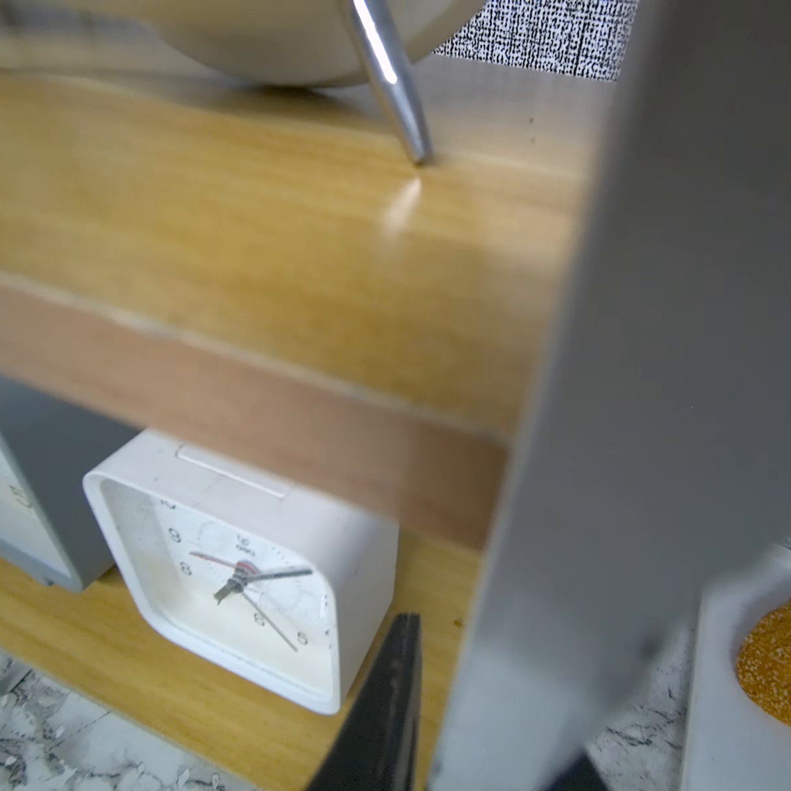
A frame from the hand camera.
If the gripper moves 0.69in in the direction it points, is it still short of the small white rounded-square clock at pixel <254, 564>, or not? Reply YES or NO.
YES
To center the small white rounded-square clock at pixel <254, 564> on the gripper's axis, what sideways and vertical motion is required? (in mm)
67 left, then 27 down
